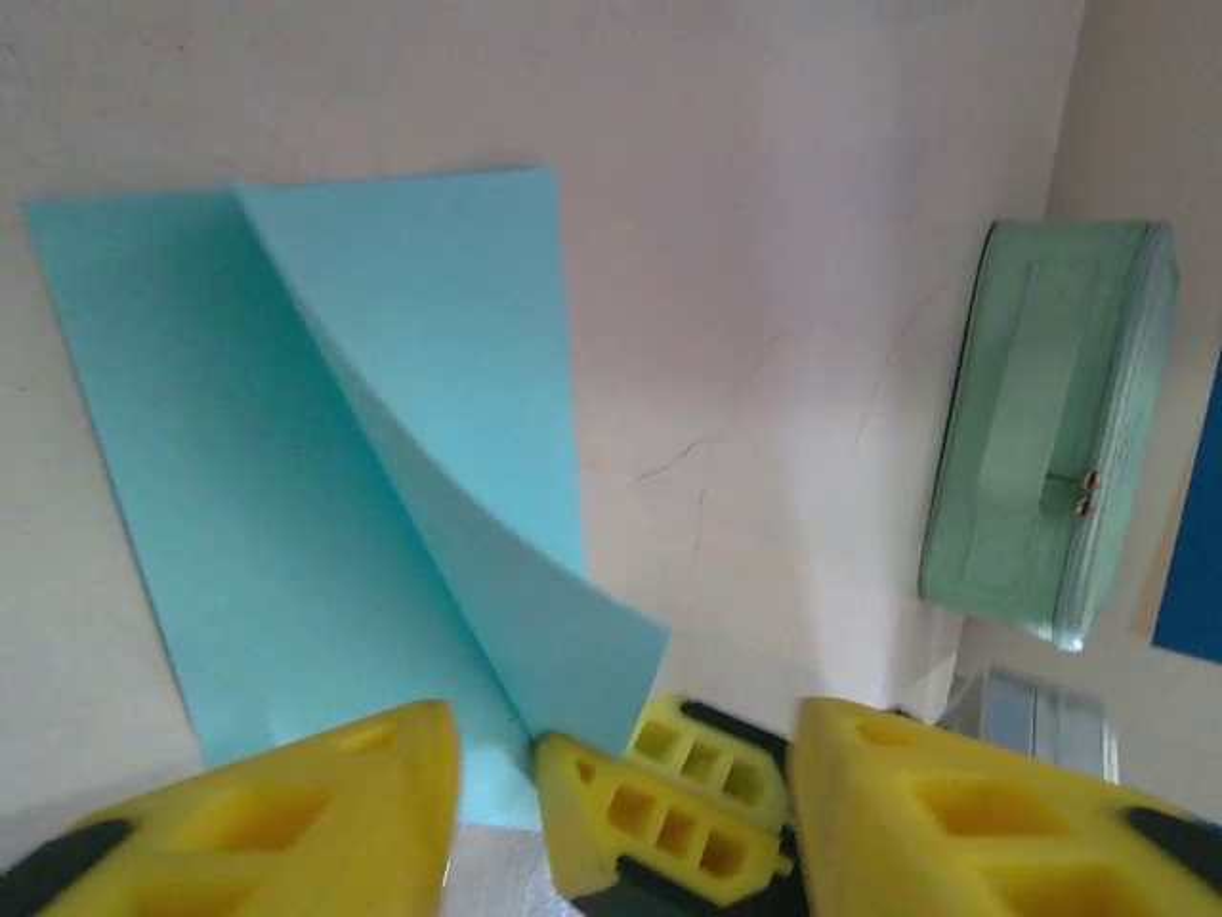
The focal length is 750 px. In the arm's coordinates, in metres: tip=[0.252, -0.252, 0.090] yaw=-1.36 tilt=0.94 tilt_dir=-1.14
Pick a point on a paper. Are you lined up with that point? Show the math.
Paper: at (342, 478)
Going straight down, the gripper lands at: (295, 585)
Gap right in the picture: about 0.012 m
Gap up in the picture: about 0.018 m
Picture right, in the arm's axes = (cos(yaw), sin(yaw)) = (cos(-1.36), sin(-1.36)) = (0.209, -0.978)
Picture up, in the arm's axes = (-sin(yaw), cos(yaw)) = (0.978, 0.209)
Move = gap right * picture right + gap up * picture up = 0.012 * (0.209, -0.978) + 0.018 * (0.978, 0.209) = (0.020, -0.008) m
Target = tip + move = (0.252, -0.252) + (0.020, -0.008) = (0.272, -0.260) m
Distance to move = sqrt(0.020^2 + (-0.008)^2) = 0.022 m
Lined up (within 0.02 m)? 0.022 >= 0.02, so no
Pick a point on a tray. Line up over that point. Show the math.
Tray: at (1041, 440)
Going straight down, the gripper lands at: (295, 585)
Gap right in the picture: about 0.399 m
Gap up in the picture: about -0.048 m (as if seen from straight overhead; perspective puts the point's pixel above the landing spot)
Picture right, in the arm's axes = (cos(yaw), sin(yaw)) = (cos(-1.36), sin(-1.36)) = (0.209, -0.978)
Picture up, in the arm's axes = (-sin(yaw), cos(yaw)) = (0.978, 0.209)
Move = gap right * picture right + gap up * picture up = 0.399 * (0.209, -0.978) + (-0.048) * (0.978, 0.209) = (0.036, -0.400) m
Target = tip + move = (0.252, -0.252) + (0.036, -0.400) = (0.288, -0.652) m
Distance to move = sqrt(0.036^2 + (-0.400)^2) = 0.402 m
Lined up before moving (within 0.02 m)? 0.402 >= 0.02, so no
